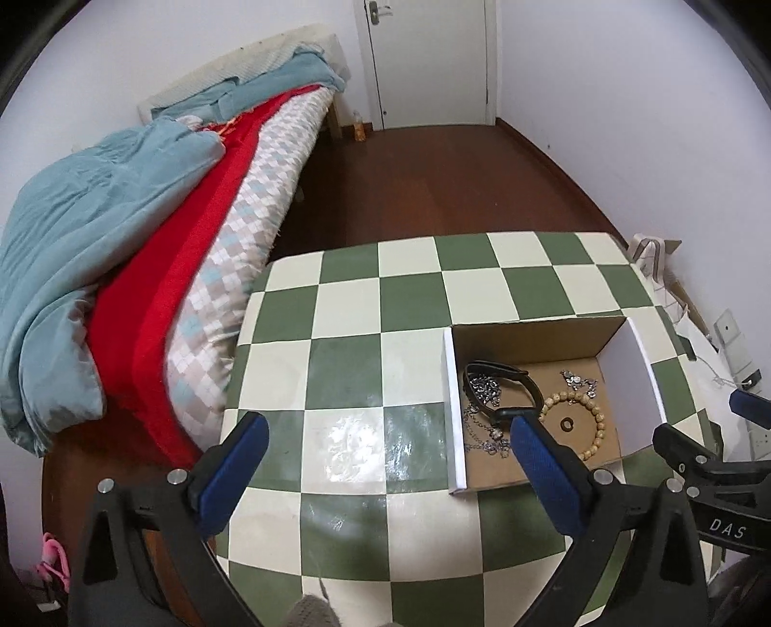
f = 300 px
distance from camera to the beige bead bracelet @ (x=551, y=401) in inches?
9.2 in
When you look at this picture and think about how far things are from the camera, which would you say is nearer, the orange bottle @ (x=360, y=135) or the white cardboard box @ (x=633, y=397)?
The white cardboard box
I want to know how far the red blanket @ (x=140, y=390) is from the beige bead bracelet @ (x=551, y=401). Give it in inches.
17.6 in
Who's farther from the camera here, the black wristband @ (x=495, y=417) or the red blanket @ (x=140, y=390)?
The red blanket
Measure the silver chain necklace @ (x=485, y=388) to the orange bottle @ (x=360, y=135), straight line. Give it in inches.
78.4 in
